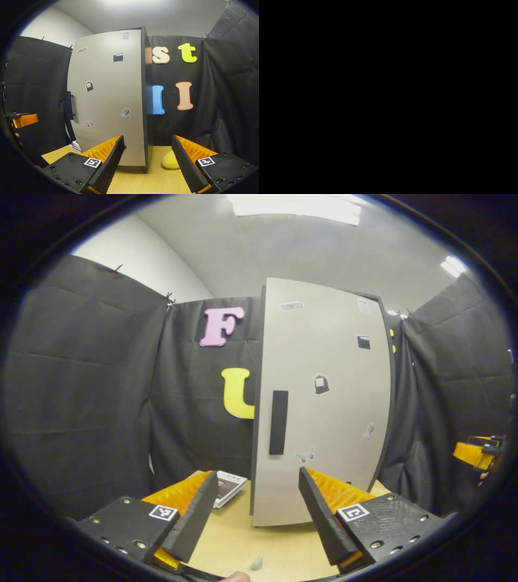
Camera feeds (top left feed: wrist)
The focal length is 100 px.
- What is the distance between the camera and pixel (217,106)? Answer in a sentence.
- It's roughly 657mm from the lens.
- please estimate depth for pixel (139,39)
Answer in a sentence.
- I'd say 369mm.
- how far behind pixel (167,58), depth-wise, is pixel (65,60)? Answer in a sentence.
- My estimate is 154mm.
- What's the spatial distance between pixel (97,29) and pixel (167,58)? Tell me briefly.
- Best guess: 2015mm.
